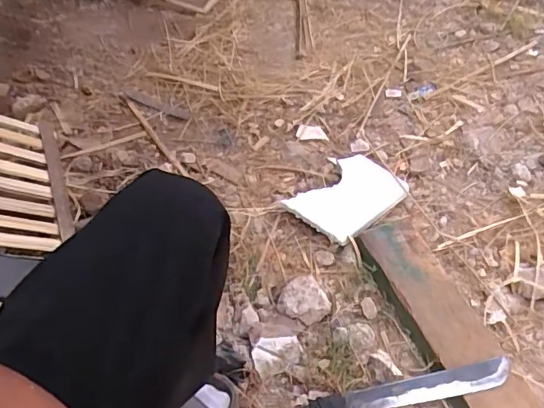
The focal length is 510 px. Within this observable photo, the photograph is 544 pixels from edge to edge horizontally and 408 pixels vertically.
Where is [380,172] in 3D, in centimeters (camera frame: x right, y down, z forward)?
(24.7, -7.2, 114.5)

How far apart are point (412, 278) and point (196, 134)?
2.247 feet

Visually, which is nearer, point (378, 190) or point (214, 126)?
point (378, 190)

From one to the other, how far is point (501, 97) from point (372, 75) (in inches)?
14.63

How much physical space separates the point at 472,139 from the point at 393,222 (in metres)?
0.43

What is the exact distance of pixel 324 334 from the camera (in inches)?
34.54

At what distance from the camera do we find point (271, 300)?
0.92m

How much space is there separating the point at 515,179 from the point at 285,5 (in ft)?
3.75

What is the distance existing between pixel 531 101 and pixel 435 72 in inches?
11.25

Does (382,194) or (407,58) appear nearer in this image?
(382,194)

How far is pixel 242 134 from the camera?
131.8 centimetres

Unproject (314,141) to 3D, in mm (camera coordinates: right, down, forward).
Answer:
(108, -155, 1271)

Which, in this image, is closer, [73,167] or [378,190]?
[378,190]

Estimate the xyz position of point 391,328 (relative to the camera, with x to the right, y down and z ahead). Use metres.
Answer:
(0.211, 0.220, 0.884)

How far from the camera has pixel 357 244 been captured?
3.233ft

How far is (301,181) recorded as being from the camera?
1.18 m

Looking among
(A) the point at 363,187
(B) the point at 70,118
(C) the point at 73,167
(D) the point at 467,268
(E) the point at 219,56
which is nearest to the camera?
(D) the point at 467,268

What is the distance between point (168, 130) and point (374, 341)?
0.78 metres

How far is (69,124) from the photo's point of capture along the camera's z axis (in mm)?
1354

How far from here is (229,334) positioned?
88.9 centimetres

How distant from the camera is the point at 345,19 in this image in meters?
1.82

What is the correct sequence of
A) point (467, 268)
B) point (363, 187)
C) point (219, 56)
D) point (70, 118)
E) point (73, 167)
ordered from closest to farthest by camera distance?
point (467, 268) < point (363, 187) < point (73, 167) < point (70, 118) < point (219, 56)

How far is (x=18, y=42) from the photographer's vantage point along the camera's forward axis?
5.566ft
